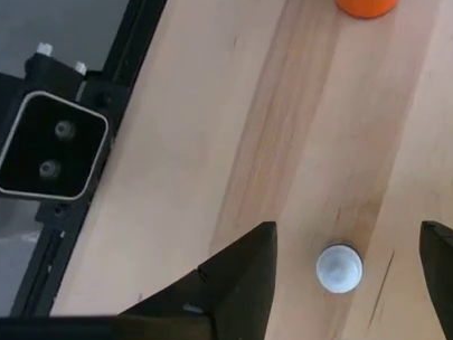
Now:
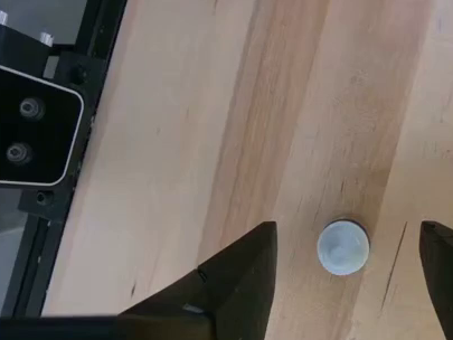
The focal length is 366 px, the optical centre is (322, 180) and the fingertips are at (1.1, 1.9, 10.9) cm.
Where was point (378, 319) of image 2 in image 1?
[366, 337]
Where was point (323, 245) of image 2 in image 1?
[321, 265]
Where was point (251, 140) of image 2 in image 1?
[258, 169]
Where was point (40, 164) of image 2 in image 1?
[65, 180]
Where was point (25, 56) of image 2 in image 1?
[63, 83]
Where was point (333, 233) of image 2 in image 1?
[330, 255]
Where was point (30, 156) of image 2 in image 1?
[58, 171]
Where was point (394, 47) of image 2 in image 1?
[390, 95]
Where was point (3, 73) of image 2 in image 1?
[47, 99]
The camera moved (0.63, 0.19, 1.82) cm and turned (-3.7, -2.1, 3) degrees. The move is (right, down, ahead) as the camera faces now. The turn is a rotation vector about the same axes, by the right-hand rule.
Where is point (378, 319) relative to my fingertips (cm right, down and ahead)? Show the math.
Same point in image 1: (366, 337)
Lens distortion: small
Without the rotation = (366, 337) rotated by (3.7, 2.1, -3) degrees = (386, 308)
Parallax in y = 308 - 319 = -11 px
Pixels from centre = 308 - 180 = 128 px
Depth = (focal length · move down - pixels from centre · move ahead) / parallax = (366 · 0.19 - 128 · 1.82) / (-11) = (69.54 - 232.96) / (-11) = -163.42 / (-11) = 14.9 cm
Right of the camera = (x - centre x) · depth / focal length = (378 - 322) · 14.9 / 366 = 2.3 cm
Down from the camera = (y - centre y) · depth / focal length = (319 - 180) · 14.9 / 366 = 5.7 cm
Offset = (right, down, depth) - fingertips = (2.3, 5.7, 14.9) - (1.1, 1.9, 10.9) = (1.2, 3.8, 4.0) cm
If I closed now, would that point be between the fingertips? no
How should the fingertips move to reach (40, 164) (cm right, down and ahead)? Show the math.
Same point in image 1: (65, 180)
Lens distortion: small
Without the rotation = (65, 180) rotated by (3.7, 2.1, -3) degrees = (84, 169)
Parallax in x = 84 - 40 = 44 px
Pixels from centre = 84 - 322 = -238 px
Depth = (focal length · move right - pixels from centre · move ahead) / parallax = (366 · 0.63 - (-238) · 1.82) / 44 = (230.58 - (-433.16)) / 44 = 663.74 / 44 = 15.1 cm
Right of the camera ≈ -11.8 cm
Down from the camera ≈ -0.7 cm
Offset = (right, down, depth) - fingertips = (-11.8, -0.7, 15.1) - (1.1, 1.9, 10.9) = (-12.9, -2.6, 4.2) cm
If I closed now, would that point be between the fingertips? no
